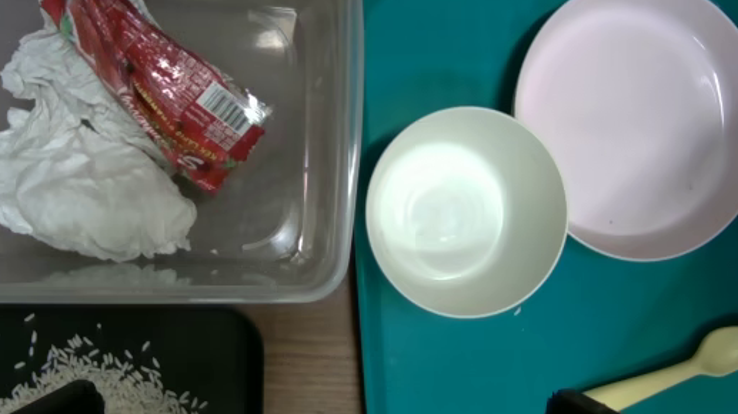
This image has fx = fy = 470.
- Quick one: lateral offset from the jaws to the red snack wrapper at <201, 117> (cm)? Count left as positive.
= 7.0
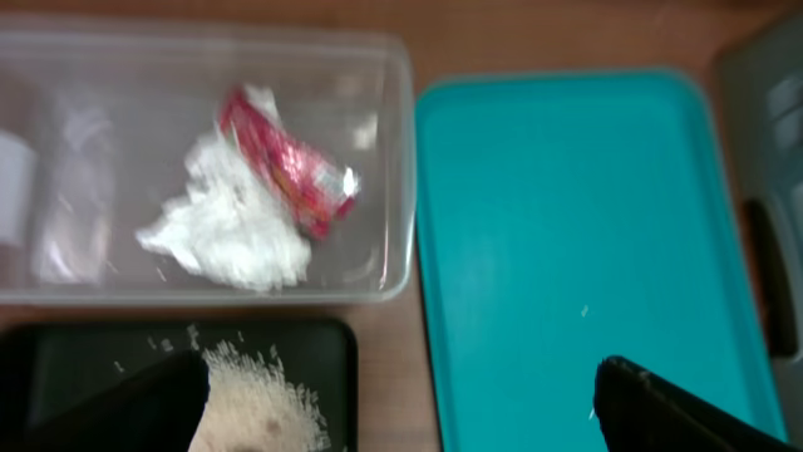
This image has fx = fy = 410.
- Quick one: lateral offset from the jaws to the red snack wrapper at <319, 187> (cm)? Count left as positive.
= 7.2
